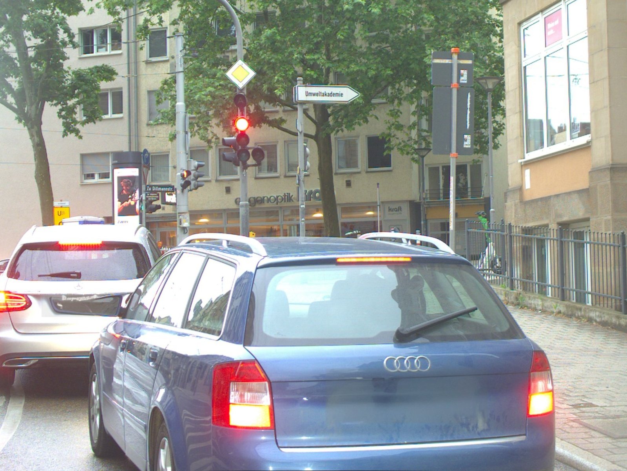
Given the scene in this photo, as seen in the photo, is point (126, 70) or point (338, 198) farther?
point (126, 70)

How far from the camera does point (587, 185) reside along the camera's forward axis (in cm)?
1906

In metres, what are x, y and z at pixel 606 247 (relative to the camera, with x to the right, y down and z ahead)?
(4.00, 0.16, 18.32)

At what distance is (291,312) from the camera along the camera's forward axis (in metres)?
6.02

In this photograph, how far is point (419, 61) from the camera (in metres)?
45.3

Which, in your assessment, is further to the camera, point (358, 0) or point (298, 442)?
point (358, 0)

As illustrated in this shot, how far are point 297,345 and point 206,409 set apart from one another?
1.63 feet

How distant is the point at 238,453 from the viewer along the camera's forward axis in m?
5.36

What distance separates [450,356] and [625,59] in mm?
13206

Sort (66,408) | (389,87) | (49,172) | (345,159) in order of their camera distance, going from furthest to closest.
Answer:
(345,159) → (49,172) → (389,87) → (66,408)

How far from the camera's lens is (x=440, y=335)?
217 inches

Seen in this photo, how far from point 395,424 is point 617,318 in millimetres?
11325

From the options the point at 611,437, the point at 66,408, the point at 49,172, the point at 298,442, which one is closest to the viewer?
the point at 298,442

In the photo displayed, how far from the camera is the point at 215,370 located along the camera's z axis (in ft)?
18.7

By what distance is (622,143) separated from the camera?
1787 cm

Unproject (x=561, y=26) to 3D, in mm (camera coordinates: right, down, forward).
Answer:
(3716, -3103, 20089)

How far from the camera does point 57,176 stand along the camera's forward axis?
53015 millimetres

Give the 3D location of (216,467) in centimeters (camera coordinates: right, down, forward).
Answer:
(-40, 95, 554)

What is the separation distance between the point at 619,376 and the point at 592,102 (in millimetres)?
10261

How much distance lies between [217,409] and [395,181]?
5224 cm

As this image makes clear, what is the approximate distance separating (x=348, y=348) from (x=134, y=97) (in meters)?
66.2

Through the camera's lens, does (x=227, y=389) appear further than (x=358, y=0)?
No

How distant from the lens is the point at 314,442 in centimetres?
534
